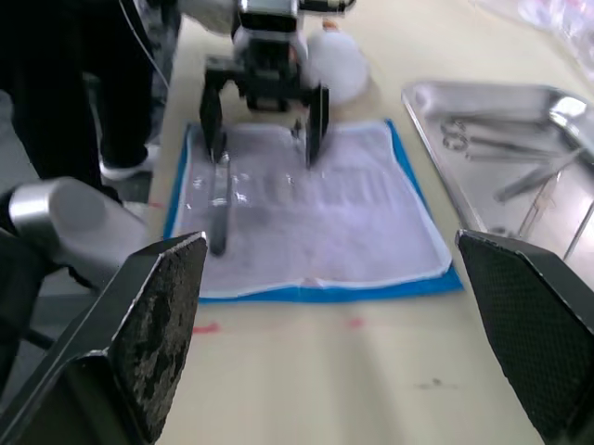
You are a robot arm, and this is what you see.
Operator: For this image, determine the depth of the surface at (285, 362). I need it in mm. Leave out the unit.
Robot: 192
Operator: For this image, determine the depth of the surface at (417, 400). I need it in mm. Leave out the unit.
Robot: 188
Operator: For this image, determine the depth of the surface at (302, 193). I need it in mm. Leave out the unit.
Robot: 264
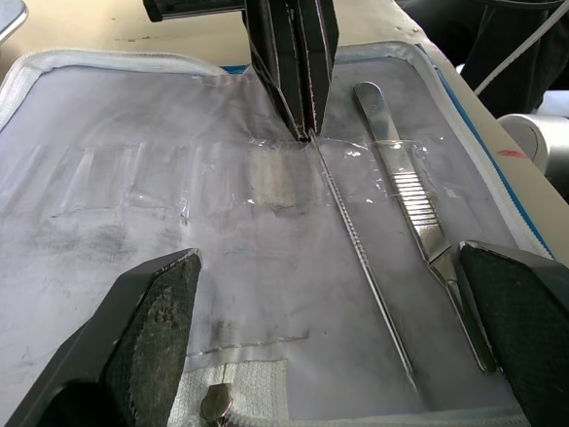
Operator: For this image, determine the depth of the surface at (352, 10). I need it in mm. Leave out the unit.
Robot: 232
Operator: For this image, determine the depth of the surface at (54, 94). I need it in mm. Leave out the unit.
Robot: 158
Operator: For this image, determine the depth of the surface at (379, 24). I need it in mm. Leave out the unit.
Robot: 212
